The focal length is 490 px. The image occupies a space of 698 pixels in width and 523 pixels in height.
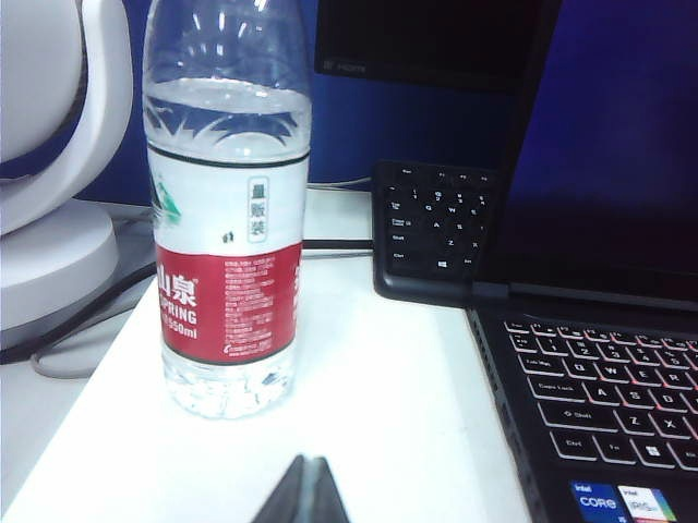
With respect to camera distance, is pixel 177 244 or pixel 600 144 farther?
pixel 600 144

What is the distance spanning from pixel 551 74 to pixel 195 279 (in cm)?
21.5

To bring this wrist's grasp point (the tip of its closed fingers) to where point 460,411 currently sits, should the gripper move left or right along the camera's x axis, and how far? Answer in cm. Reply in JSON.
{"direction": "right", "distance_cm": 6.4}

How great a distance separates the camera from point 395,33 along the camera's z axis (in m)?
0.374

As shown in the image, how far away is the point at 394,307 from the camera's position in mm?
347

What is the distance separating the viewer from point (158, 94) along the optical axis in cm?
17.3

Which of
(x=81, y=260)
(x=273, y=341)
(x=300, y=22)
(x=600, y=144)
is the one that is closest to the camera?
(x=300, y=22)

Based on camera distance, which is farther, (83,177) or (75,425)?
(83,177)

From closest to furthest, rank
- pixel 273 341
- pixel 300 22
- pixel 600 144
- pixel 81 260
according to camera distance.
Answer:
1. pixel 300 22
2. pixel 273 341
3. pixel 600 144
4. pixel 81 260

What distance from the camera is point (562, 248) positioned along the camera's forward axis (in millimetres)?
322

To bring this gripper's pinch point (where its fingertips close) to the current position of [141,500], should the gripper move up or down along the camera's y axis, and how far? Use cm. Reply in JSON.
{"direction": "down", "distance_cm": 5.9}

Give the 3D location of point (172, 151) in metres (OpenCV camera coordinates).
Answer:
(-0.066, -0.040, 0.177)

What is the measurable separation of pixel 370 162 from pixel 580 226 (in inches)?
11.48

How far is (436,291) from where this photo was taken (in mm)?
348

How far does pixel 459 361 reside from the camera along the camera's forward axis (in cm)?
30.2

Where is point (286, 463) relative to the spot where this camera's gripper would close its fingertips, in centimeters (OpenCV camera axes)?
(-2.3, 5.3, 13.0)

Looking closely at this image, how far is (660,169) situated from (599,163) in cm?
3.7

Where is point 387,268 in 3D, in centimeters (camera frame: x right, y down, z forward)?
(2.1, 0.4, 35.6)

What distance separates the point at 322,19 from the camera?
36.8 centimetres

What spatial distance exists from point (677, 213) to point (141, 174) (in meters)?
0.528

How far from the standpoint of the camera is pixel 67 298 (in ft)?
1.095

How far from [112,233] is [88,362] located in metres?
0.110

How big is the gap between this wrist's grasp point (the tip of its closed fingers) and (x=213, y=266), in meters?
0.115

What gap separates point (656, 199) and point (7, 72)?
40.2cm

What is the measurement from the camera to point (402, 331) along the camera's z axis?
0.323m

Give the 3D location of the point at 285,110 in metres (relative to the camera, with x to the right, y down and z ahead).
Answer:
(-0.026, -0.055, 0.179)

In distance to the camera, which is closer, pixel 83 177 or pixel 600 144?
pixel 600 144
